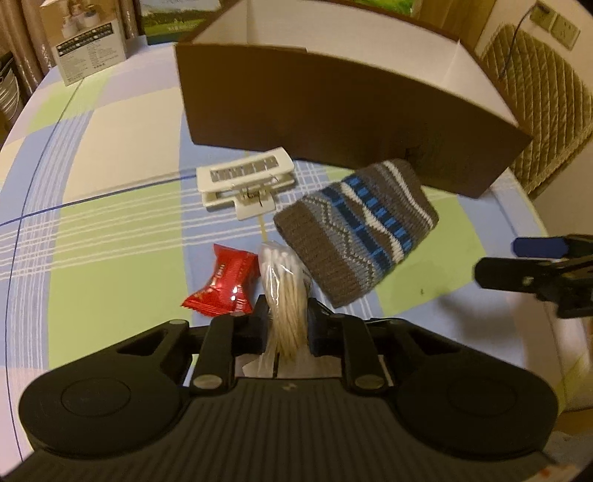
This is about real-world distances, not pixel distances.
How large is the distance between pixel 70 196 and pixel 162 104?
0.166 m

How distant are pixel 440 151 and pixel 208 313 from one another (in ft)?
0.807

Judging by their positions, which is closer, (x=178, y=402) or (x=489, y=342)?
(x=178, y=402)

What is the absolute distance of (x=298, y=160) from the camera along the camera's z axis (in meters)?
0.279

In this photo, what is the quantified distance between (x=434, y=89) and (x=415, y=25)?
246 mm

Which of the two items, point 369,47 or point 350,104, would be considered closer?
point 350,104

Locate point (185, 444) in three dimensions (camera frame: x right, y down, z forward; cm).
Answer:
(-2.0, 4.0, 3.9)

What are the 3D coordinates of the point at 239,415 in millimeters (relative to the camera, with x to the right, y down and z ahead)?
(-10, 37, 48)

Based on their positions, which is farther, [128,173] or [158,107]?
[158,107]

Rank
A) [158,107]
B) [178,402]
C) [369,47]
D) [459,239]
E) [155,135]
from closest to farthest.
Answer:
[178,402]
[459,239]
[155,135]
[158,107]
[369,47]

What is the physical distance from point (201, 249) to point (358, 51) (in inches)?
15.07

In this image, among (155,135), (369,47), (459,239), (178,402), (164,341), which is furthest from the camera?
(369,47)

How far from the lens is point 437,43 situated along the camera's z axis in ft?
1.012

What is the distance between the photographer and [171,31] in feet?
1.239

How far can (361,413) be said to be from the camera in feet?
0.163

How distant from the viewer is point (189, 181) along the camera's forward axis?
252 millimetres

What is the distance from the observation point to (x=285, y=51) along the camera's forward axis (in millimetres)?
172

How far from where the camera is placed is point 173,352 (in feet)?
0.245

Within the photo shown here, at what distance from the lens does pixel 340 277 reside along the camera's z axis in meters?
0.198

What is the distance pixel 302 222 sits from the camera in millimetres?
216

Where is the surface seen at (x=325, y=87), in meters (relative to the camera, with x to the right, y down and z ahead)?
(0.028, -0.119, 0.197)

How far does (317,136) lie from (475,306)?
22.2 centimetres

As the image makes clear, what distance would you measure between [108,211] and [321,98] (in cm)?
22.3
